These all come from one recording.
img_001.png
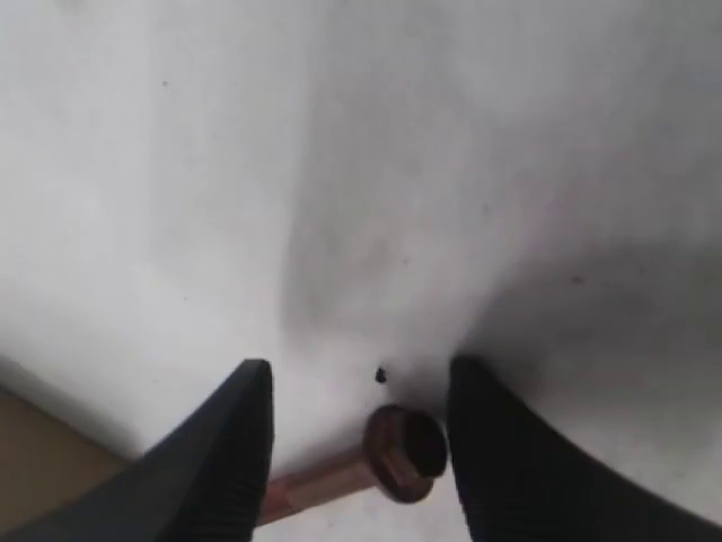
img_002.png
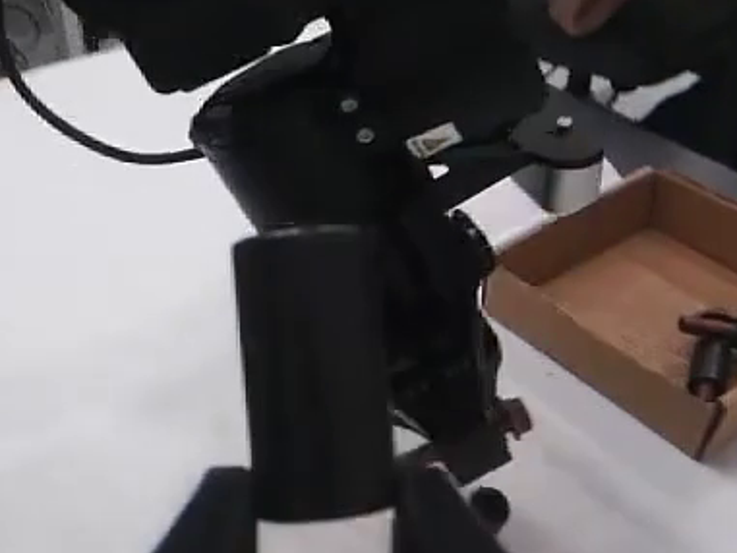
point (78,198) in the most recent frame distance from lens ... 65 cm
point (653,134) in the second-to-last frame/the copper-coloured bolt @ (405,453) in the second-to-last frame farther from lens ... The copper-coloured bolt @ (405,453) in the second-to-last frame
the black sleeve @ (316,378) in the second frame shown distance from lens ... 11 cm
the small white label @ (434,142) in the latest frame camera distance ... 32 cm
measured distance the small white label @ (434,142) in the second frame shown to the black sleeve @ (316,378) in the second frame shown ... 21 cm
